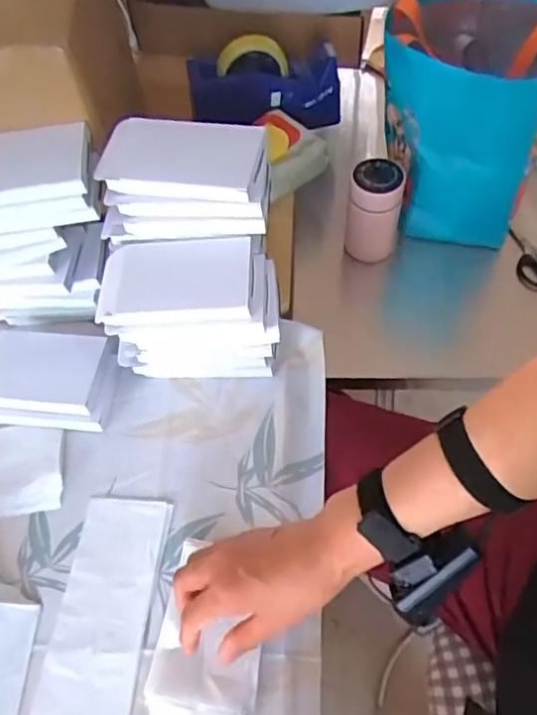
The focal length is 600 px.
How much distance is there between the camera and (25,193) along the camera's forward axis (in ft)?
1.95

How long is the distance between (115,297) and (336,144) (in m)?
0.46

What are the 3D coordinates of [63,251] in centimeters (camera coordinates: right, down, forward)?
(-22.9, -11.8, 66.1)

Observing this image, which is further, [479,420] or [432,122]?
[432,122]

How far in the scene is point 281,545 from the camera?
443 mm

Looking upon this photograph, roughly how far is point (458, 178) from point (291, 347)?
0.31 m

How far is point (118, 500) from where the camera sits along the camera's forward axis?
59.0 centimetres

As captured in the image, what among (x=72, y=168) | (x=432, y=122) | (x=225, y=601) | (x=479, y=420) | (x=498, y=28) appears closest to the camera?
(x=479, y=420)

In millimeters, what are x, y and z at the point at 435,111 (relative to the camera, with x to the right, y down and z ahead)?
(189, -279, 670)

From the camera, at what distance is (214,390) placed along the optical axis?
2.152 feet

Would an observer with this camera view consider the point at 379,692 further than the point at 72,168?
Yes

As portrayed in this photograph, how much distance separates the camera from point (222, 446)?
61.9 cm

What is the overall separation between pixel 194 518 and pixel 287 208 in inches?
16.35

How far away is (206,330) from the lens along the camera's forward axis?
1.888 ft

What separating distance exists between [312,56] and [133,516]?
64.6cm

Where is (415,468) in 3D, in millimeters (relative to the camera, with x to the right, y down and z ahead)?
(101, 76, 412)

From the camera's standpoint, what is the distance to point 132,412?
25.26 inches

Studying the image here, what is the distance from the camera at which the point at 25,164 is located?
1.932 ft

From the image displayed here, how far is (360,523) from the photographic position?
1.332 ft

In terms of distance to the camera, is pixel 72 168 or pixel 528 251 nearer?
pixel 72 168

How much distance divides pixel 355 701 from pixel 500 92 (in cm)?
88.8

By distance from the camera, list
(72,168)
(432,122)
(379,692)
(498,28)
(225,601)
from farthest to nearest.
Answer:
(379,692) → (498,28) → (432,122) → (72,168) → (225,601)

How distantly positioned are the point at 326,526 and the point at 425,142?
1.617ft
